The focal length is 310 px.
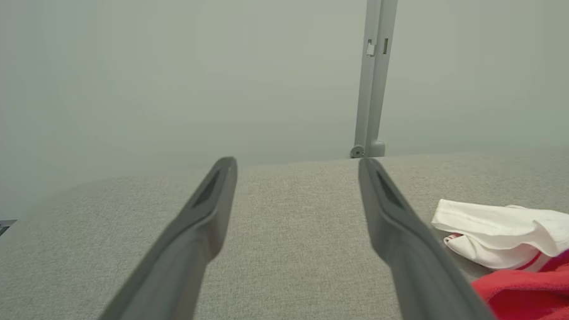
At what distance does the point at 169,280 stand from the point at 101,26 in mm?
704

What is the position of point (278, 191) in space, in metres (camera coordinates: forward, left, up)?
(0.395, 0.007, -0.040)

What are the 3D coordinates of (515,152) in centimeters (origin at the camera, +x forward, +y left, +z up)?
(49.6, -38.2, 1.3)

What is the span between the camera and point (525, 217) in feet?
0.858

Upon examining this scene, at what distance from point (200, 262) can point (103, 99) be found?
72.7 centimetres

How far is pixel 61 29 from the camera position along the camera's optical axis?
0.600 m

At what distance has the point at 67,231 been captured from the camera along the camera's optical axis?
1.154 ft

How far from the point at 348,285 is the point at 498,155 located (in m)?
0.377

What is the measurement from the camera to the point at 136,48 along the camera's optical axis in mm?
630

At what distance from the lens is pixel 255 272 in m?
0.283

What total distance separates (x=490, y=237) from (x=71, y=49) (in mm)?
771

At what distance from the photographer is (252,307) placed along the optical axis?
0.254 metres

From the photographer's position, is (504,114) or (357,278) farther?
(504,114)

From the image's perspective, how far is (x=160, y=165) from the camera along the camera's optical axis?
2.501ft

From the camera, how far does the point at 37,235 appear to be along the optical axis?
13.84 inches

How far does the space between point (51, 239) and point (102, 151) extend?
443 millimetres

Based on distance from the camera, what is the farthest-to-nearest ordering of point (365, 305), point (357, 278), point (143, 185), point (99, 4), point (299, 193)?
point (99, 4) > point (143, 185) > point (299, 193) > point (357, 278) > point (365, 305)

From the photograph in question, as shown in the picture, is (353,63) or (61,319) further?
(353,63)

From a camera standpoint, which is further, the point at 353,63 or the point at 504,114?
the point at 504,114

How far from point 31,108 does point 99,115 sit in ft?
0.476

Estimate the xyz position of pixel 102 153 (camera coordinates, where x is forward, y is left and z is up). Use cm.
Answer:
(73.5, 43.4, 1.6)

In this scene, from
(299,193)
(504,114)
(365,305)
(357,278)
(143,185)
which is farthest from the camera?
(504,114)

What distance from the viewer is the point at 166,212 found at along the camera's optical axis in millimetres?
365
